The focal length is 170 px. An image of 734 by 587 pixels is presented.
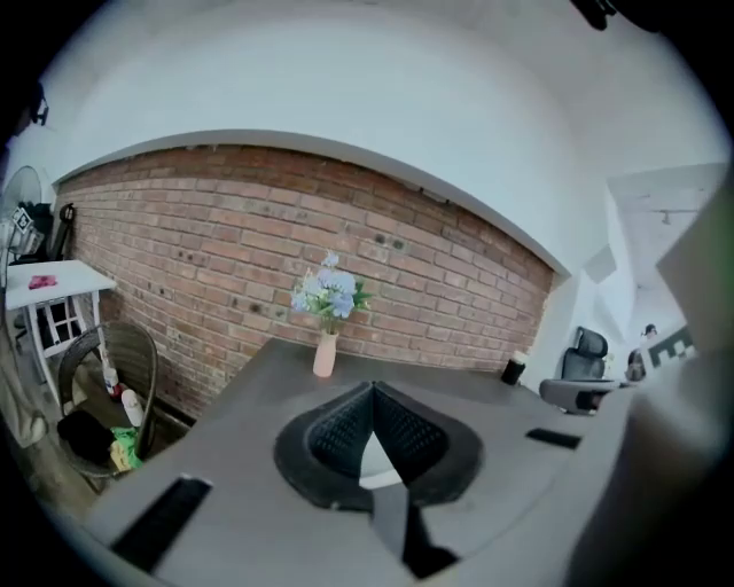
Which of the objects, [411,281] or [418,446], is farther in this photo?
[411,281]

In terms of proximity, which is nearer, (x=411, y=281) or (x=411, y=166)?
(x=411, y=166)

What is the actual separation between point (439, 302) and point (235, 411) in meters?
0.724

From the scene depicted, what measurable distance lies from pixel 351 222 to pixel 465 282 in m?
0.524

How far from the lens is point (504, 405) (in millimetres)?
468

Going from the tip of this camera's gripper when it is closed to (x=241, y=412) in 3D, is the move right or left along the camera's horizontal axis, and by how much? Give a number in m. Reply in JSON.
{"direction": "left", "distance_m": 0.258}

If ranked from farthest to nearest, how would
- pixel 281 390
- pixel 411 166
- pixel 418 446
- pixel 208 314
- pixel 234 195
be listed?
1. pixel 208 314
2. pixel 234 195
3. pixel 411 166
4. pixel 281 390
5. pixel 418 446

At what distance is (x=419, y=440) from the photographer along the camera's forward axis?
0.064 meters

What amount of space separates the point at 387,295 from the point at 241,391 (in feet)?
1.739

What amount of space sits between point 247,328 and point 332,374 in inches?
14.98

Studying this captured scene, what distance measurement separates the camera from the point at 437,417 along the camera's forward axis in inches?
2.47

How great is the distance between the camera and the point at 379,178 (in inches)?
22.46

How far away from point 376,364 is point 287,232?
1.894 feet

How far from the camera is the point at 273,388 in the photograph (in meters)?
0.353

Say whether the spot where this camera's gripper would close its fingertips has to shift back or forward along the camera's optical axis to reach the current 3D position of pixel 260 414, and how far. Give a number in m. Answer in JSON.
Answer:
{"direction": "forward", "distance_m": 0.158}

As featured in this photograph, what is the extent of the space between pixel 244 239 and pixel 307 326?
15.59 inches

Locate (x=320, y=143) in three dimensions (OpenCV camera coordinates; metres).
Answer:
(-0.150, -0.463, 0.426)

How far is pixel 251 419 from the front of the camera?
24.9 cm

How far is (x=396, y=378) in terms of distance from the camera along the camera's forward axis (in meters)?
0.550

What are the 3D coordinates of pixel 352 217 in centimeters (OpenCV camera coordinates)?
(-5.8, -26.9, 58.1)

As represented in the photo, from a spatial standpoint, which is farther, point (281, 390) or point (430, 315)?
point (430, 315)

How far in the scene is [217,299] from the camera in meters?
0.541

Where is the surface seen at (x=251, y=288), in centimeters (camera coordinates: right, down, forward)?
(-42.6, -1.8, 56.0)

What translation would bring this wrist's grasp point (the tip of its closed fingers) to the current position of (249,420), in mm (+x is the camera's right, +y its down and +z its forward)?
(-234, 187, 134)

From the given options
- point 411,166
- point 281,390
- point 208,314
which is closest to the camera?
point 281,390

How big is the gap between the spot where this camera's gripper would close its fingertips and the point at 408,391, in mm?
469

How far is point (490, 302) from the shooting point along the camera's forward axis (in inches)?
28.39
